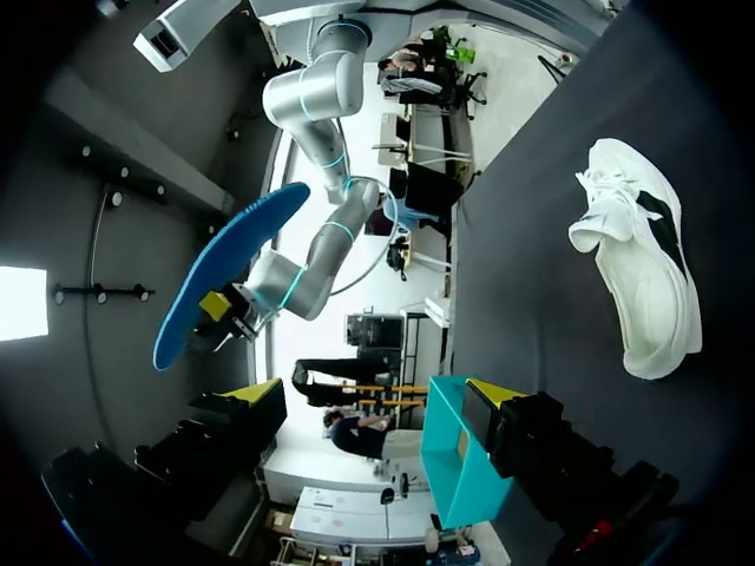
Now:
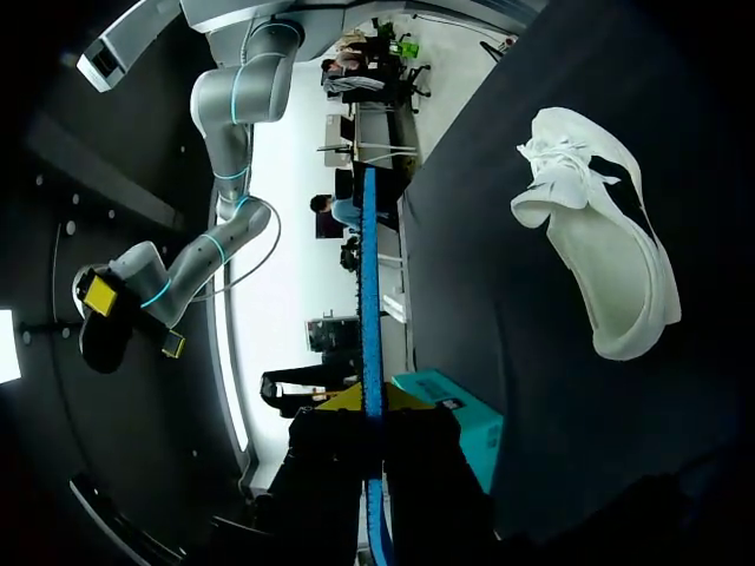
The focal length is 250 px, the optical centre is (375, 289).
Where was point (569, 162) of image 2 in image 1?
[620, 195]
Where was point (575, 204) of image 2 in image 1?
[622, 236]
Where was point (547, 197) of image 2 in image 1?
[600, 228]
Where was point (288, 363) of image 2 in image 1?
[322, 353]
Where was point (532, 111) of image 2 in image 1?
[589, 139]
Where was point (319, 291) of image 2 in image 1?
[361, 287]
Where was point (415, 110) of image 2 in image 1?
[471, 116]
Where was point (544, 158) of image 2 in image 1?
[599, 189]
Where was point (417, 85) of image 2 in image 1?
[473, 91]
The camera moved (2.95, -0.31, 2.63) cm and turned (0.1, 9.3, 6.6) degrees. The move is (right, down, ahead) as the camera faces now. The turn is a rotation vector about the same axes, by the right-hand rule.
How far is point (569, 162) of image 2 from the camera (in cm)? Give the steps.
In image 1: (620, 195)
Lens distortion: too large to triangulate
Depth ≈ 15.1 cm
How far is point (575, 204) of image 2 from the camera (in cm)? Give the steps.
In image 1: (622, 236)
Lens distortion: too large to triangulate
Depth ≈ 12.8 cm
